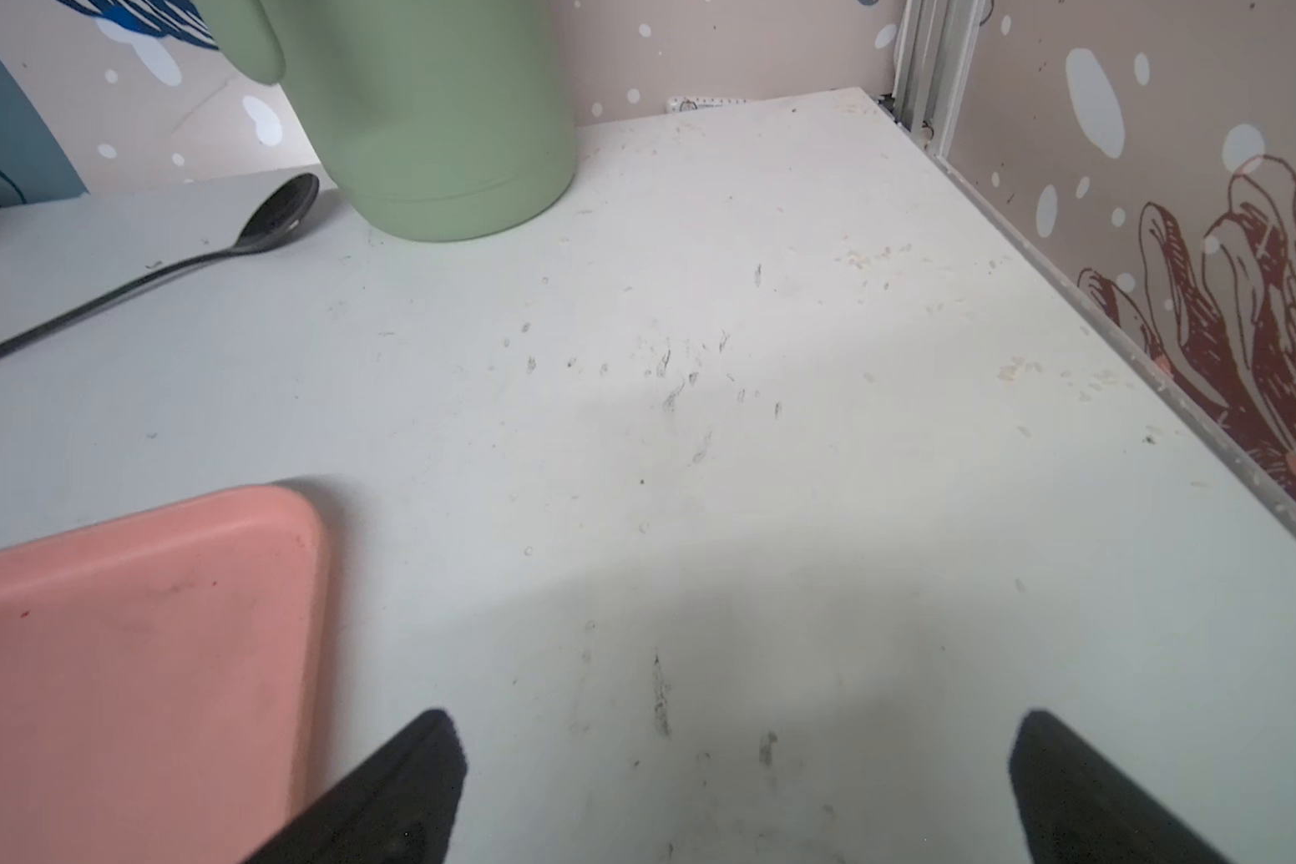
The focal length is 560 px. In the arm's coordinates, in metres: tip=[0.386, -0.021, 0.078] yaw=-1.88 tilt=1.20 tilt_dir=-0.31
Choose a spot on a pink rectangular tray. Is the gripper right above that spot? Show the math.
Pink rectangular tray: pixel (128, 639)
Going straight down, the gripper lands at: (734, 820)
Gap right in the picture ≈ -0.191 m
Gap up in the picture ≈ 0.042 m
Picture right, in the arm's axes = (cos(yaw), sin(yaw)) = (cos(-1.88), sin(-1.88)) = (-0.304, -0.953)
Picture up, in the arm's axes = (-sin(yaw), cos(yaw)) = (0.953, -0.304)
Move = gap right × picture right + gap up × picture up = -0.191 × (-0.304, -0.953) + 0.042 × (0.953, -0.304) = (0.098, 0.169) m
New position = tip + move = (0.386, -0.021) + (0.098, 0.169) = (0.484, 0.148) m
Length of the move = √(0.098² + 0.169²) = 0.195 m
Lined up (within 0.02 m)? 0.195 ≥ 0.02, so no
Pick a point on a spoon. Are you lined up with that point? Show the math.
Spoon: pixel (278, 214)
Going straight down, the gripper lands at: (734, 820)
Gap right in the picture ≈ -0.256 m
Gap up in the picture ≈ 0.258 m
Picture right, in the arm's axes = (cos(yaw), sin(yaw)) = (cos(-1.88), sin(-1.88)) = (-0.304, -0.953)
Picture up, in the arm's axes = (-sin(yaw), cos(yaw)) = (0.953, -0.304)
Move = gap right × picture right + gap up × picture up = -0.256 × (-0.304, -0.953) + 0.258 × (0.953, -0.304) = (0.324, 0.166) m
New position = tip + move = (0.386, -0.021) + (0.324, 0.166) = (0.710, 0.145) m
Length of the move = √(0.324² + 0.166²) = 0.364 m
Lined up (within 0.02 m)? 0.364 ≥ 0.02, so no
